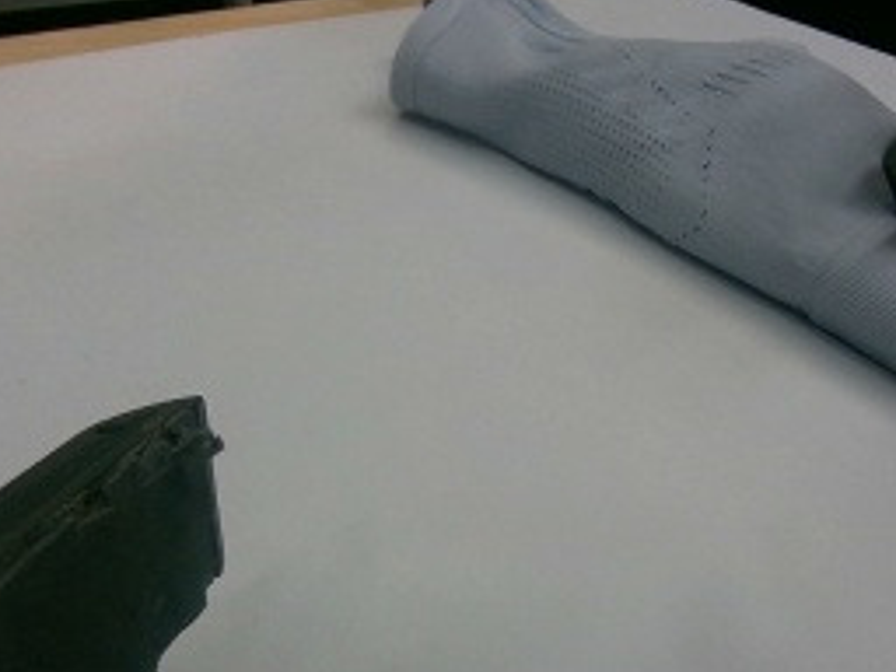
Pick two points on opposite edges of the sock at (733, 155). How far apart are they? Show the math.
Real size ≈ 8.9 cm
Edge pixels: (684, 248), (792, 48)
Size in pixels = √((792 − 684)² + (248 − 48)²) = 227 px
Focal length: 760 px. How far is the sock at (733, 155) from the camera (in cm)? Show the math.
Depth = focal length × real size ÷ size in pixels = 760 × 8.9 ÷ 227 = 29.8 cm
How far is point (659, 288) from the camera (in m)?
0.278
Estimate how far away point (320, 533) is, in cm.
18.2
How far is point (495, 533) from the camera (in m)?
0.188
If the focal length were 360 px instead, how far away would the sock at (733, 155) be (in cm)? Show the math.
Depth = focal length × real size ÷ size in pixels = 360 × 8.9 ÷ 227 = 14.1 cm
